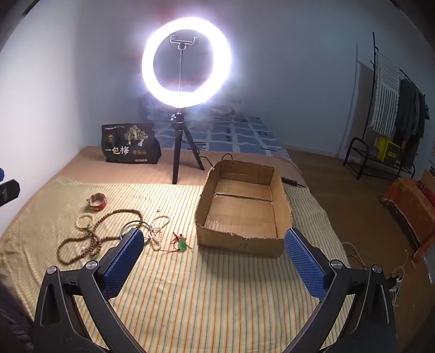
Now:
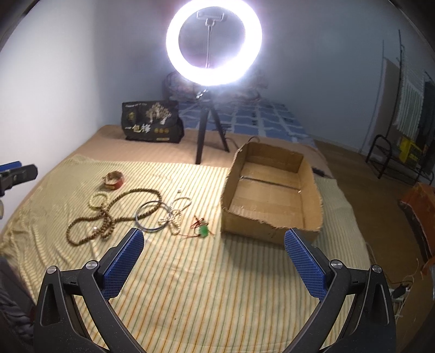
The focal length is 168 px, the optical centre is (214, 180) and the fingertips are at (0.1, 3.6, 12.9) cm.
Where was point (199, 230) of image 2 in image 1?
[178, 245]
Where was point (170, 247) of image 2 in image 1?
[153, 262]
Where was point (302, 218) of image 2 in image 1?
[274, 227]
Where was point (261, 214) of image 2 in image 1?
[235, 227]
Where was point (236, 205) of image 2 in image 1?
[211, 220]
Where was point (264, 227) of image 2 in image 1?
[236, 238]
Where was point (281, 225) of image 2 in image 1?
[250, 236]
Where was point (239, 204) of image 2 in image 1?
[213, 219]
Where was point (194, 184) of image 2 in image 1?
[171, 203]
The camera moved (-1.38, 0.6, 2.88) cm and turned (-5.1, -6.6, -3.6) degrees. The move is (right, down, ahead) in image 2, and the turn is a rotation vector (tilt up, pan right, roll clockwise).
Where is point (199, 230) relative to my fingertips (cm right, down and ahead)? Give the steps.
Same point in image 1: (178, 245)
Lens distortion: small
Corrected for the turn = (178, 245) rotated by (5.1, 6.6, 3.6) degrees = (195, 226)
Shift in x = 195 - 199 = -4 px, too small to triangulate
Depth: about 28.0 cm
Right of the camera: about -2.5 cm
Down from the camera: about 8.7 cm
From the fingertips = (right, down, depth) - fingertips = (-2.5, 8.7, 28.0) - (0.1, 3.6, 12.9) = (-2.6, 5.1, 15.1) cm
Between the fingers? no
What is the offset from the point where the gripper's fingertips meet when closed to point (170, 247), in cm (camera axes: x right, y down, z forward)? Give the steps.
Same point in image 1: (153, 262)
Lens distortion: too large to triangulate
Depth: about 25.3 cm
Right of the camera: about -7.2 cm
Down from the camera: about 11.0 cm
From the fingertips = (right, down, depth) - fingertips = (-7.2, 11.0, 25.3) - (0.1, 3.6, 12.9) = (-7.3, 7.4, 12.4) cm
Between the fingers? no
